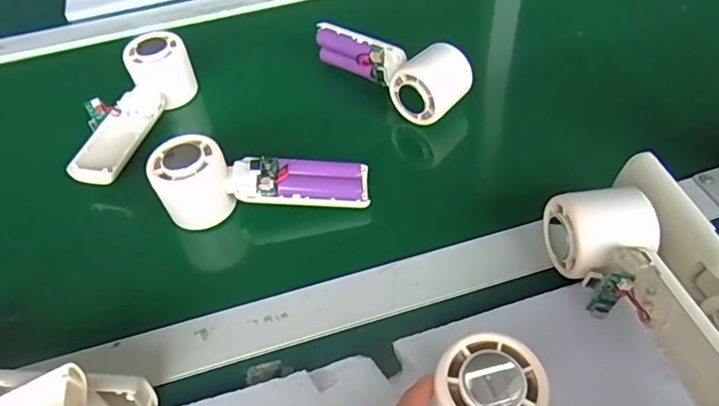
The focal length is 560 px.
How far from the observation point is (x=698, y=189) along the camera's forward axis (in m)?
0.433

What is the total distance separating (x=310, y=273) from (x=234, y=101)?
0.225m

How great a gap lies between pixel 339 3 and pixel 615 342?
1.603ft

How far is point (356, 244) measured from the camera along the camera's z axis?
683 millimetres

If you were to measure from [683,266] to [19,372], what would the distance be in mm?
404

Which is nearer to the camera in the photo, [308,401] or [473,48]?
[308,401]

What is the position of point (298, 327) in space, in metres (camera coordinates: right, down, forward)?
(-0.041, 0.084, 0.379)

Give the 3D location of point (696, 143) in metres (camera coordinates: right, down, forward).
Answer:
(0.294, -0.052, 0.487)

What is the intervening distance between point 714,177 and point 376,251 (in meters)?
0.363

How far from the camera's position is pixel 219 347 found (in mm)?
371

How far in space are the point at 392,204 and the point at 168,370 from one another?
0.367 metres

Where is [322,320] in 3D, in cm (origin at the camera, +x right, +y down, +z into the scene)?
(-2.5, 8.0, 37.9)

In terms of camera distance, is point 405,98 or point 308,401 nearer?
point 308,401

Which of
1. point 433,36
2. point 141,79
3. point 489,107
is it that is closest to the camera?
point 141,79

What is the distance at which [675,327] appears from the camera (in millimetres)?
326

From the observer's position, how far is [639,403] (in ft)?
1.036

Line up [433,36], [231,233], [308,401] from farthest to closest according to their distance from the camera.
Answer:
[433,36]
[231,233]
[308,401]

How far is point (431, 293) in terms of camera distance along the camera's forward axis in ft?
1.282

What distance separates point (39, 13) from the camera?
67.0cm

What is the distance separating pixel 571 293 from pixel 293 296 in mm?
187

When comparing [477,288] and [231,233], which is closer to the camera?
[477,288]

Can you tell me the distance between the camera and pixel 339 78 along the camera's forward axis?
24.91 inches

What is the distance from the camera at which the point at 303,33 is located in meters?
0.621
